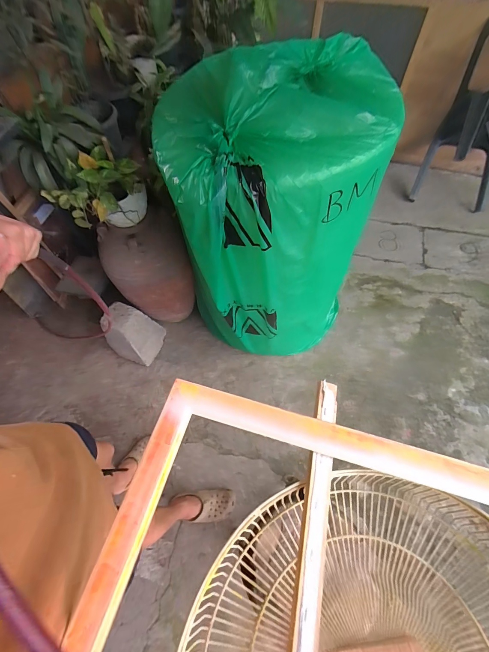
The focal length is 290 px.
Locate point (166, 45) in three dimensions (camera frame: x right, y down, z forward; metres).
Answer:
(-0.319, -1.146, 1.175)

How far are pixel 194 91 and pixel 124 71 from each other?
0.663 meters

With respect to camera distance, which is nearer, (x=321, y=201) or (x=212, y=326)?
(x=321, y=201)

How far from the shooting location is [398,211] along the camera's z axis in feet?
5.900

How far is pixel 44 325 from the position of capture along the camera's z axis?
155.4 cm

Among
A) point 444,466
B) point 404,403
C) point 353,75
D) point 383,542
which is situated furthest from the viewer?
point 404,403

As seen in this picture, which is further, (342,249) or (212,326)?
(212,326)

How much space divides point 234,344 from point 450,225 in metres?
1.536

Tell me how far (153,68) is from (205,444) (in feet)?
5.284

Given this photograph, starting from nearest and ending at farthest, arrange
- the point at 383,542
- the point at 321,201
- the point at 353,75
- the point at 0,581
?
the point at 0,581
the point at 383,542
the point at 321,201
the point at 353,75

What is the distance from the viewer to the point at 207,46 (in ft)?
3.920

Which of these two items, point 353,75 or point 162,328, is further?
point 162,328

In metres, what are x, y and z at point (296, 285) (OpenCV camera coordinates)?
(0.159, -0.125, 0.885)

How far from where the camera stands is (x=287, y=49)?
71.0cm

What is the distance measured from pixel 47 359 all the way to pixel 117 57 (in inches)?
53.25

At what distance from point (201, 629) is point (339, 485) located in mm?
230

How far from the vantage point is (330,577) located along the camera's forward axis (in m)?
0.363

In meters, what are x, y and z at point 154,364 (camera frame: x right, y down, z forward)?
(-0.440, 0.190, 1.410)

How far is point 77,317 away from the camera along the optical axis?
151.4cm

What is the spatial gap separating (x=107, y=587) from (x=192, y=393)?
209mm

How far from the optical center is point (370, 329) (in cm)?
147.3

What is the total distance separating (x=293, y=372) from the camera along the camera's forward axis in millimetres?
1380

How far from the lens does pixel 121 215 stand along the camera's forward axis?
0.935 m
